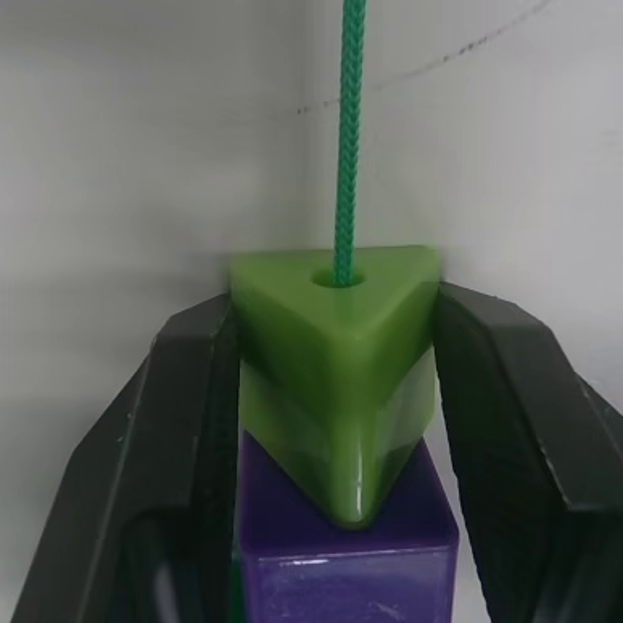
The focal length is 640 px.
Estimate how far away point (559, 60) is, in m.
0.09
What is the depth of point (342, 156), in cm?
8.2
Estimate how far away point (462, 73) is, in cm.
8.8
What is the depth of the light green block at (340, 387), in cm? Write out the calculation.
Actual size: about 3.2 cm
Edges: (336, 288), (346, 525)
Size in pixels = sqrt((346 - 336)^2 + (525 - 288)^2) = 237 px
Distance from the camera = focal length * actual size / size in pixels = 640 * 3.2 / 237 = 8.6 cm
